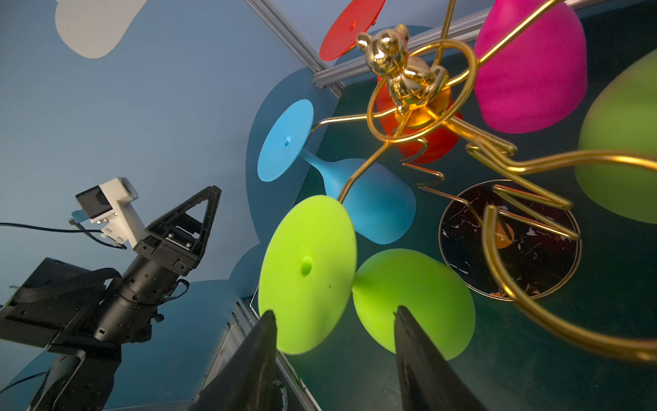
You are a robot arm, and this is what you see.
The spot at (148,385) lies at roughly 23.6 in from the camera.
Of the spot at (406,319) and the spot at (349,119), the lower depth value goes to the spot at (406,319).
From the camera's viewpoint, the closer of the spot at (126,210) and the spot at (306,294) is the spot at (306,294).
